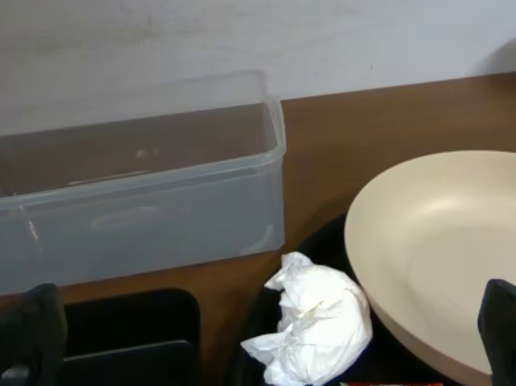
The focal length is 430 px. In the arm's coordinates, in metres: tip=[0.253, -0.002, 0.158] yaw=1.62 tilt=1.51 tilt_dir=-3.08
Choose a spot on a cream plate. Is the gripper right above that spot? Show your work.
Cream plate: pixel (469, 218)
Going straight down, the gripper lands: below the picture
Gap right in the picture ≈ 0.140 m
Gap up in the picture ≈ 0.212 m
Picture right, in the arm's axes = (cos(yaw), sin(yaw)) = (cos(1.62), sin(1.62)) = (-0.049, 0.999)
Picture up, in the arm's axes = (-sin(yaw), cos(yaw)) = (-0.999, -0.049)
Move = gap right × picture right + gap up × picture up = 0.140 × (-0.049, 0.999) + 0.212 × (-0.999, -0.049) = (-0.219, 0.129) m
New position = tip + move = (0.253, -0.002) + (-0.219, 0.129) = (0.034, 0.127) m
Distance to move = √((-0.219)² + 0.129²) = 0.254 m
Lined up (within 0.02 m)? 0.254 ≥ 0.02, so no
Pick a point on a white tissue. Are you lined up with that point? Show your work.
White tissue: pixel (317, 344)
Going straight down, the gripper lands: below the picture
Gap right in the picture ≈ 0.007 m
Gap up in the picture ≈ 0.091 m
Picture right, in the arm's axes = (cos(yaw), sin(yaw)) = (cos(1.62), sin(1.62)) = (-0.049, 0.999)
Picture up, in the arm's axes = (-sin(yaw), cos(yaw)) = (-0.999, -0.049)
Move = gap right × picture right + gap up × picture up = 0.007 × (-0.049, 0.999) + 0.091 × (-0.999, -0.049) = (-0.091, 0.003) m
New position = tip + move = (0.253, -0.002) + (-0.091, 0.003) = (0.162, 0.001) m
Distance to move = √((-0.091)² + 0.003²) = 0.091 m
Lined up (within 0.02 m)? 0.091 ≥ 0.02, so no
